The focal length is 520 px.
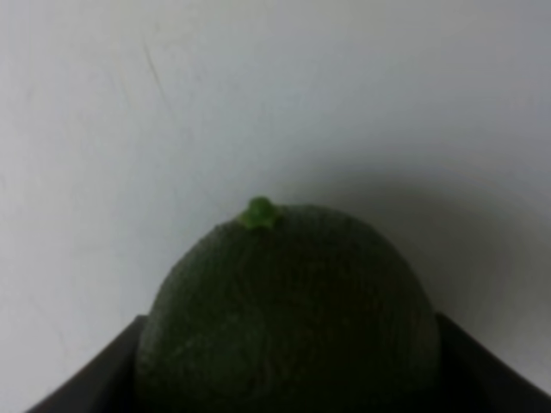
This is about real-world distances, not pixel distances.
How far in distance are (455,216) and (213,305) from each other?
68 millimetres

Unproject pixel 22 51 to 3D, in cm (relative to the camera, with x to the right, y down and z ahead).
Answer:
(-6.2, -3.8, 12.9)

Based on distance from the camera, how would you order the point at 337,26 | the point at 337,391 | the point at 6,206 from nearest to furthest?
the point at 337,391
the point at 337,26
the point at 6,206

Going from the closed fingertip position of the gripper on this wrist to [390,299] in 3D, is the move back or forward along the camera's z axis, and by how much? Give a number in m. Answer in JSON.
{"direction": "back", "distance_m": 0.035}

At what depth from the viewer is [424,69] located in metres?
0.115

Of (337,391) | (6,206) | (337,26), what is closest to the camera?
(337,391)

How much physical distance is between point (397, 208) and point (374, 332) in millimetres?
51

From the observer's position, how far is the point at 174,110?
127mm

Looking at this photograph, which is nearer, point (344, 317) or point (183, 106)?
point (344, 317)

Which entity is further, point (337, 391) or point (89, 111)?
point (89, 111)

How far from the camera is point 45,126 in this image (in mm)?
133

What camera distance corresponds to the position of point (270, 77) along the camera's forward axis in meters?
0.120

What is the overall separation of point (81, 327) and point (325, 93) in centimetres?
9.2

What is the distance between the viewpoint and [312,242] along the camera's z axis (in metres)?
0.087

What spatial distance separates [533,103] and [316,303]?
70mm

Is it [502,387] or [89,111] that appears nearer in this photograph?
[502,387]

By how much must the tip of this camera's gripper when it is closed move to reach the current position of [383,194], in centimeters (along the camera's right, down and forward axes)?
(2.3, -3.3, 0.4)

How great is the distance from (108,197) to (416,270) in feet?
0.262

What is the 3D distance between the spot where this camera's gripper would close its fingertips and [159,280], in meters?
0.040

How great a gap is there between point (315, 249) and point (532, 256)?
0.210 feet

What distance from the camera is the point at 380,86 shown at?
0.385 feet

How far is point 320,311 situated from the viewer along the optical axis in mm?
78

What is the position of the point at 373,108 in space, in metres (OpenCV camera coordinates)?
(0.022, -0.022, 0.119)

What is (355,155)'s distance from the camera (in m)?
0.122

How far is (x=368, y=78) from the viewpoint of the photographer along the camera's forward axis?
11.7 centimetres

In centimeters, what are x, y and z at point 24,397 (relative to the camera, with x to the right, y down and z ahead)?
(-7.4, 5.6, 15.5)

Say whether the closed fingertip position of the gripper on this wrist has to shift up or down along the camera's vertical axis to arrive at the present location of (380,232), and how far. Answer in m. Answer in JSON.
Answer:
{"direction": "up", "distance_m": 0.024}
